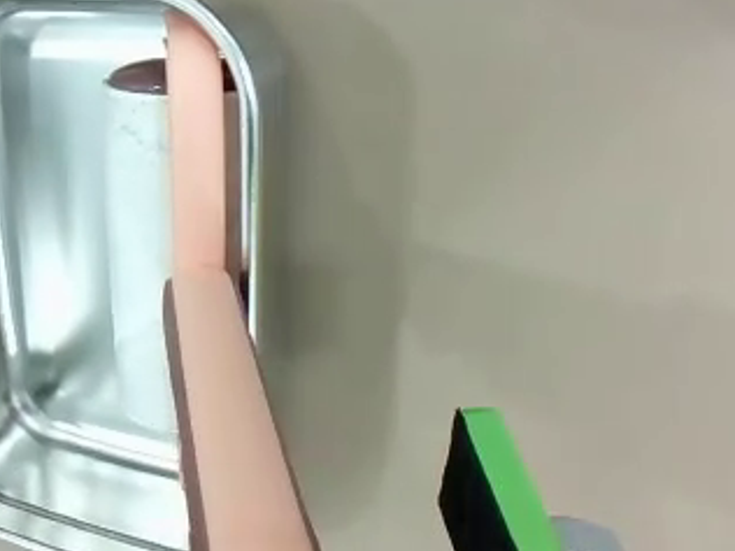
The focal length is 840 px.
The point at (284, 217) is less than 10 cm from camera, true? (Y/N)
N

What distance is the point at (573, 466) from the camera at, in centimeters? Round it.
Roughly 26 cm from the viewpoint.

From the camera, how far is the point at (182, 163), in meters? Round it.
Close to 0.19 m.

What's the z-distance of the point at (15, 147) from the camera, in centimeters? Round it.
It's about 26 cm away.

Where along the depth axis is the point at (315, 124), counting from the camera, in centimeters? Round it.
That's 24 cm.

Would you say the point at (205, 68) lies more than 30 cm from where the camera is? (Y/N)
N

